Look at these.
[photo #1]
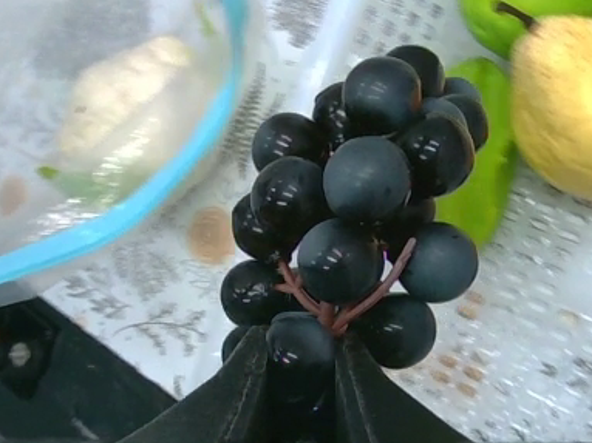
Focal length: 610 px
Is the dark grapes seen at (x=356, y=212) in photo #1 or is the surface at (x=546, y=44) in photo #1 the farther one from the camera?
the surface at (x=546, y=44) in photo #1
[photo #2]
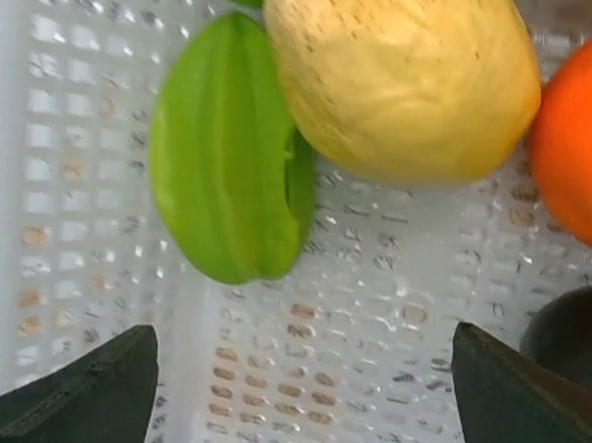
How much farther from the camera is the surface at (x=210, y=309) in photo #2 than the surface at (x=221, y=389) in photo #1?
17.4 cm
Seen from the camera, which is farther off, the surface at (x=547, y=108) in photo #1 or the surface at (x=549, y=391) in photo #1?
the surface at (x=549, y=391) in photo #1
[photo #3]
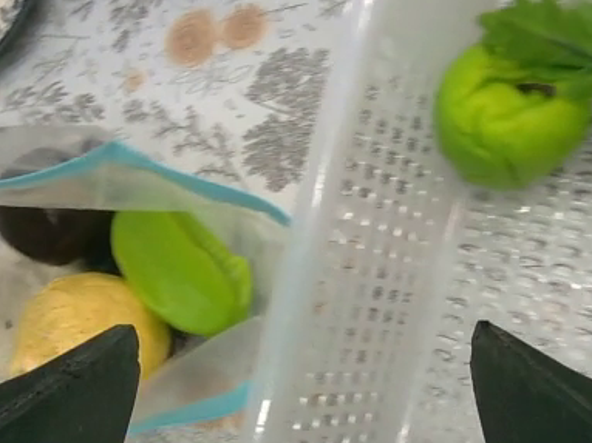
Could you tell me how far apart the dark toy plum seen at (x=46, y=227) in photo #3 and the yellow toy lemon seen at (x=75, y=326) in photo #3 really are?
about 6.9 cm
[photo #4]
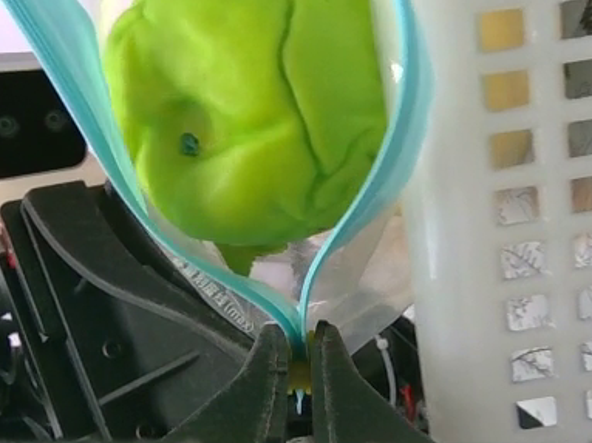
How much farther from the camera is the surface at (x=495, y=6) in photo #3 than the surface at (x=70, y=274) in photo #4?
5.7 cm
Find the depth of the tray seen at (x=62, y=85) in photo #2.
about 20.1 cm
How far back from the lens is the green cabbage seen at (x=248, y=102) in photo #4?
about 12.6 cm
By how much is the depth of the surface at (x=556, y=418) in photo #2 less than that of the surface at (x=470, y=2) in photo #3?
17.5 cm
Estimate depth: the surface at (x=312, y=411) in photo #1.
about 12.2 cm
